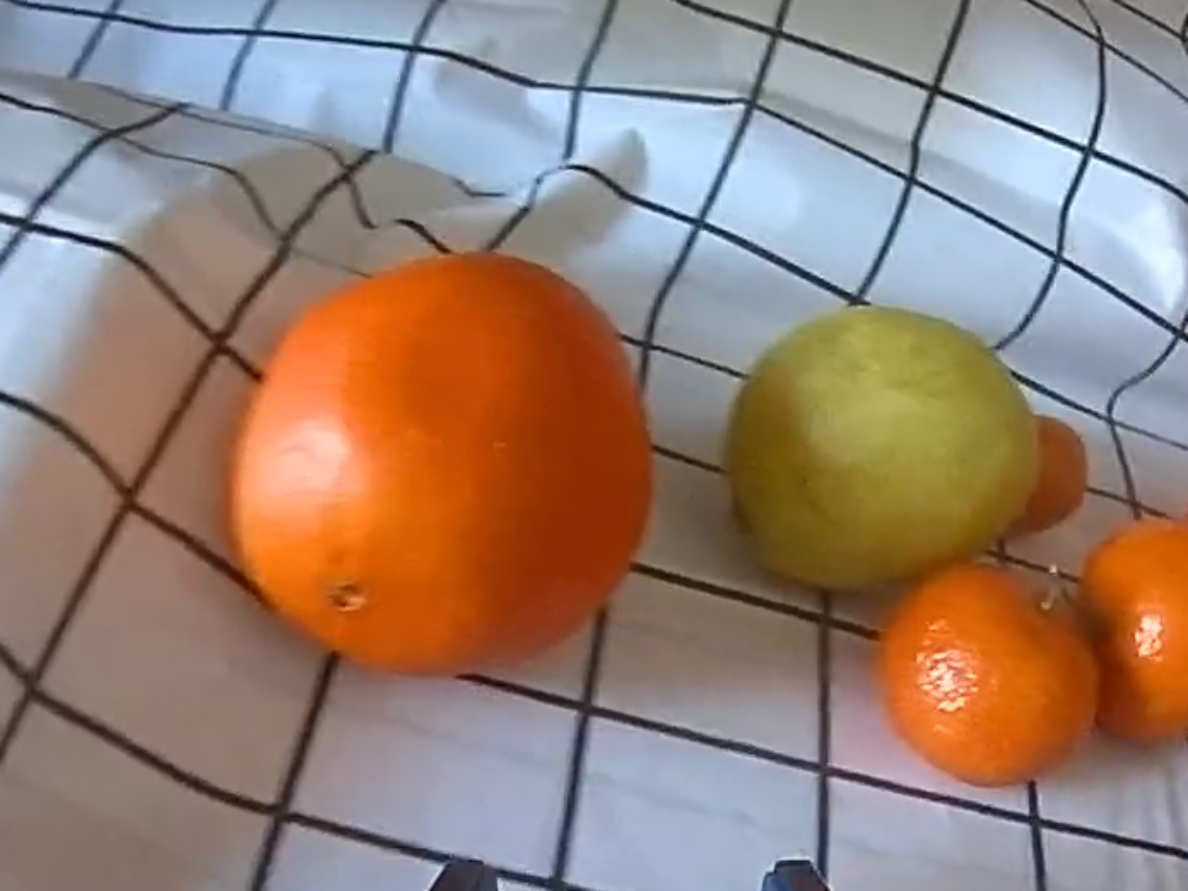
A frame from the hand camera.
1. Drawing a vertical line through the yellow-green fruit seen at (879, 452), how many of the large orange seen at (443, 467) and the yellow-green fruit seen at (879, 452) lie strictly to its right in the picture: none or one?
None
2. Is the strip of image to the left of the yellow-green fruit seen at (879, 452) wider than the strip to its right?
Yes
